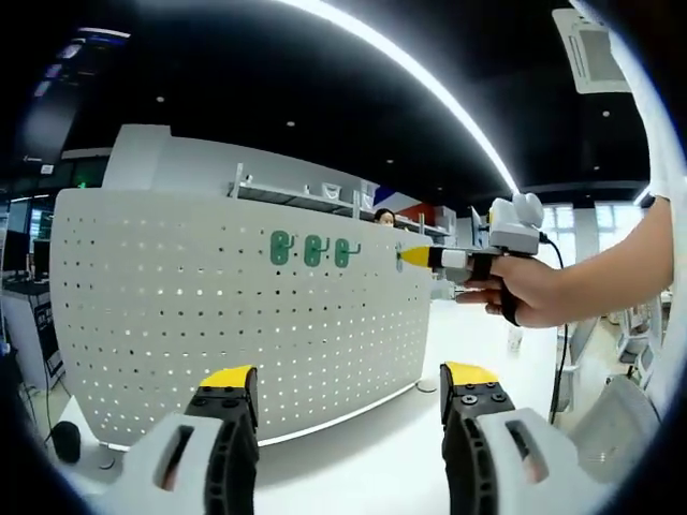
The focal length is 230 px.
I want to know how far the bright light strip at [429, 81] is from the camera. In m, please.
around 1.37 m
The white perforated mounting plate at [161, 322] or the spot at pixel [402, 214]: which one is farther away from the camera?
the spot at pixel [402, 214]
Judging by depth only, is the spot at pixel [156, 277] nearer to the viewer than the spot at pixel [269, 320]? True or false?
true
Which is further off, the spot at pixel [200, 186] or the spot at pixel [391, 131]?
the spot at pixel [391, 131]
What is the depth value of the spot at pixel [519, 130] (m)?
around 2.01 m
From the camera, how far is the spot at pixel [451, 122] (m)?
around 2.23 m
